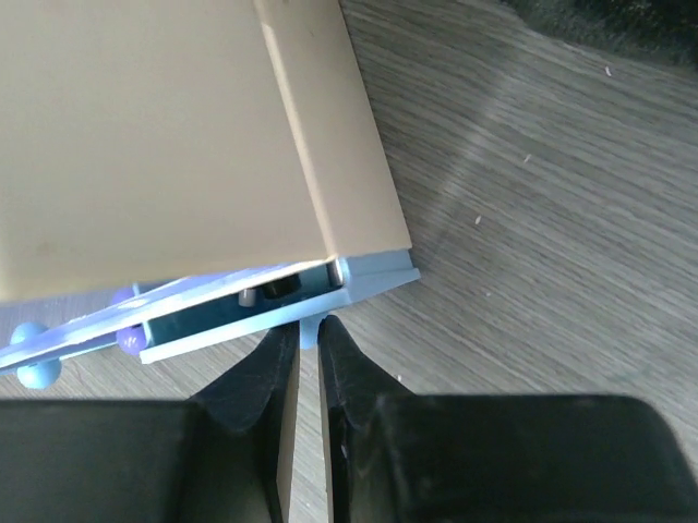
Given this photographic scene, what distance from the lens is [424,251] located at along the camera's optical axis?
0.614 feet

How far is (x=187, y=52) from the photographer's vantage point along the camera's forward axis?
0.271 ft

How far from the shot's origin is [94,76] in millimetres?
60

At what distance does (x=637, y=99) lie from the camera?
15.8 cm

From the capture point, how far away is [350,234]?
127 millimetres

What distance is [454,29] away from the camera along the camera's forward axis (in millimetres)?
178

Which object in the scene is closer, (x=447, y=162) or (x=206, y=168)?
(x=206, y=168)

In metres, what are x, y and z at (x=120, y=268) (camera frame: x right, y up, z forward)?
(-0.028, -0.001, 0.055)

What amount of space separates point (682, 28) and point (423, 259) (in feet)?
0.336

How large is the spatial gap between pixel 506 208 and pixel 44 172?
155 mm

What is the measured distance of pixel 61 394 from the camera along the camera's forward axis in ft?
0.896

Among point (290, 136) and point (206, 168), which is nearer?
point (206, 168)

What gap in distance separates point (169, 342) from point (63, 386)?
182 millimetres

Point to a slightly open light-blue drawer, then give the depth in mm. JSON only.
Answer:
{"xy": [252, 316], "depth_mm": 133}

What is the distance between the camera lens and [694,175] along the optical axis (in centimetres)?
15.4

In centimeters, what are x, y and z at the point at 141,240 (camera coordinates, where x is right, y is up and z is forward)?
(-2.7, 0.3, 6.0)

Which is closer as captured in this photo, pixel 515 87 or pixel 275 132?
pixel 275 132

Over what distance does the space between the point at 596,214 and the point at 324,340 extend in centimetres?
10.7
